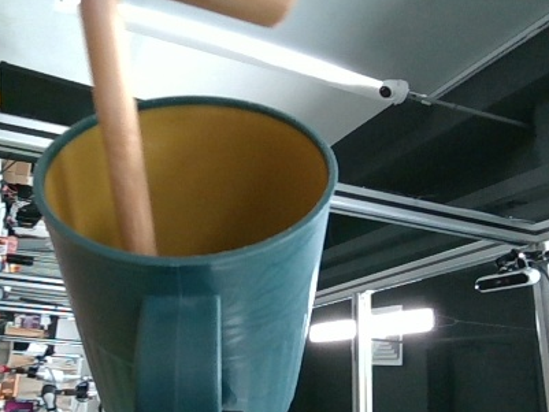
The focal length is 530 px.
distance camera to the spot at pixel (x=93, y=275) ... 0.114 m
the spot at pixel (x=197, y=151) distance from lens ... 0.171 m
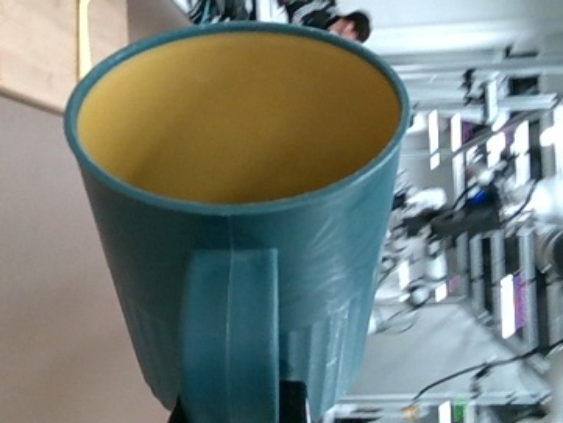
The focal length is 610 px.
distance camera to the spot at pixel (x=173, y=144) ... 0.167 m
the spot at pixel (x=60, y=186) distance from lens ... 0.679 m
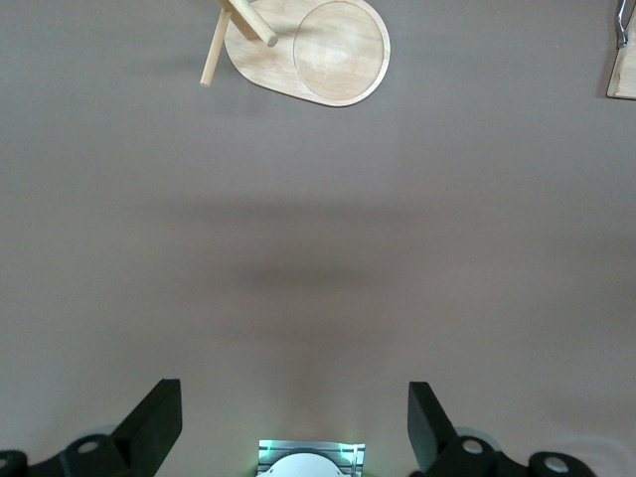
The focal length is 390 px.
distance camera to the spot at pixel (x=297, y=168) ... 0.549 m
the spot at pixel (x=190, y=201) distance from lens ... 0.560 m
